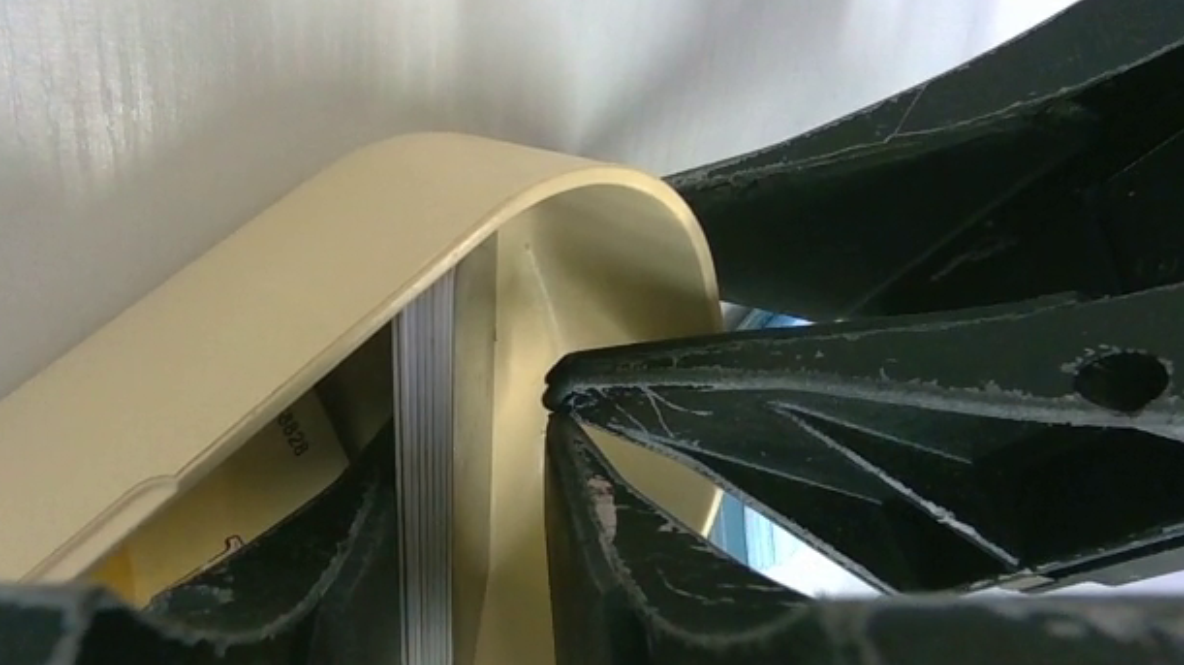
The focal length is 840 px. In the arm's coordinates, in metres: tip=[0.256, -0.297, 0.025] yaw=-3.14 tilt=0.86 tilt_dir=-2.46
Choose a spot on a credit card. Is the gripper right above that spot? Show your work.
Credit card: at (427, 538)
Going straight down, the gripper lands at: (472, 426)
Error right in the picture: about -0.023 m
Error up in the picture: about -0.004 m
Picture right, in the arm's axes = (cos(yaw), sin(yaw)) = (cos(-3.14), sin(-3.14)) = (-1.000, -0.002)
Picture up, in the arm's axes = (-sin(yaw), cos(yaw)) = (0.002, -1.000)
Move = error right * picture right + error up * picture up = -0.023 * (-1.000, -0.002) + (-0.004) * (0.002, -1.000) = (0.023, 0.004) m
Goal = tip + move = (0.256, -0.297) + (0.023, 0.004) = (0.279, -0.293) m
Length of the move = sqrt(0.023^2 + 0.004^2) = 0.023 m
Lined up (within 0.02 m)? 0.023 >= 0.02, so no
